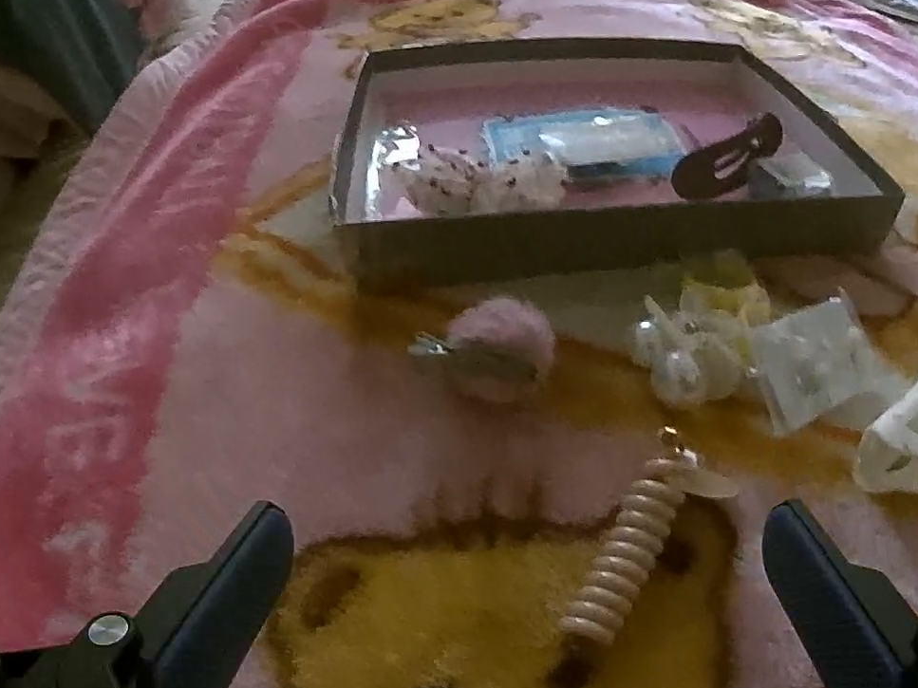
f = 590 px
<question>Check whether the width of the pink fluffy clip at pixel [496, 351] is under 8 centimetres.</question>
<answer>yes</answer>
<question>In this picture, how far from the camera is the dark shallow box at pixel [712, 90]?</question>
<answer>41.9 centimetres</answer>
<question>distance from camera to the pink fluffy clip at pixel [496, 351]?</question>
<answer>20.5 centimetres</answer>
<question>Please compute the straight-line distance between the dark shallow box at pixel [712, 90] and the pink fluffy clip at pixel [496, 351].</question>
<answer>34.0 centimetres</answer>
